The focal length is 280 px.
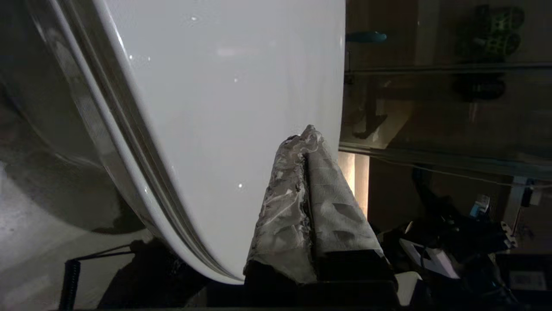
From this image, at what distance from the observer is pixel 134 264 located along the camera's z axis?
27.31 inches

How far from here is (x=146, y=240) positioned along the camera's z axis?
28.54 inches

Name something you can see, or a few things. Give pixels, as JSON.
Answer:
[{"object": "lid", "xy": [224, 107]}]

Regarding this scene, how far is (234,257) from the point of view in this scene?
326 mm

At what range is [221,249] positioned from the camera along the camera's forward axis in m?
0.307

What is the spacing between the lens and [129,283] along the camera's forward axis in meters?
0.676
